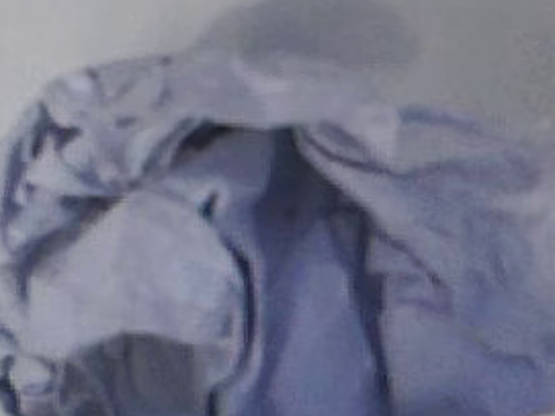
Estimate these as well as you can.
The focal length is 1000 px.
the crumpled waste paper @ (x=285, y=296) depth (mm) ... 93
lens-to-point (x=166, y=246) distance (mm) ... 92
Euclidean point (x=166, y=246)–the crumpled waste paper @ (x=285, y=296) (mm) ... 12
point (x=201, y=269) depth value (mm) ... 91
point (x=134, y=242) z-depth (mm) ... 92
